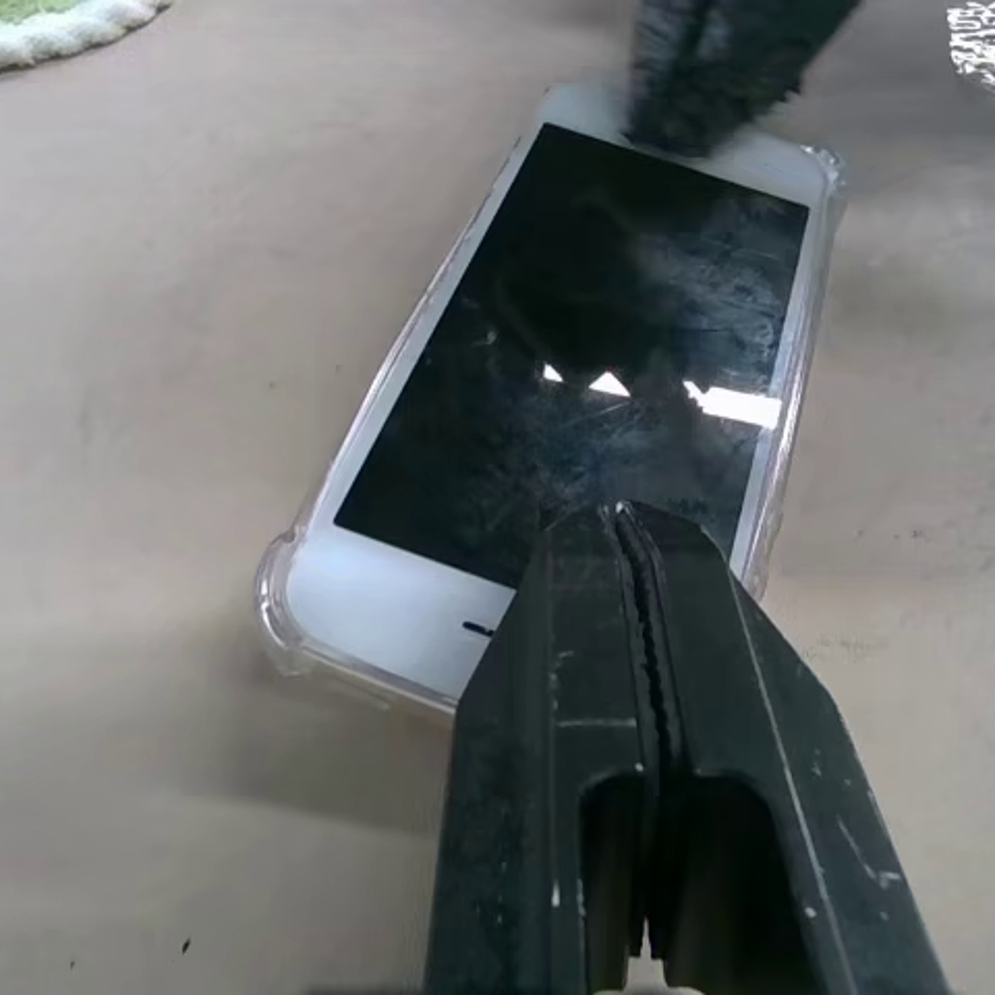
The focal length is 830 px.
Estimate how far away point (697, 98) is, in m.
0.131
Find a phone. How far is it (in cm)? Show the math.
Position in the image: (606, 343)
Opposite edges: (385, 360), (780, 478)
Size in pixels = √((780 − 385)² + (478 − 360)²) = 412 px
Actual size ≈ 5.9 cm
Depth = focal length × actual size / size in pixels = 830 × 5.9 / 412 = 11.9 cm
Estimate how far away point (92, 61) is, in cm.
17.1
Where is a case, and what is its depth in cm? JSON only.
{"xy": [301, 658], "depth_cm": 9.9}
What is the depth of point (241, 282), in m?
0.133
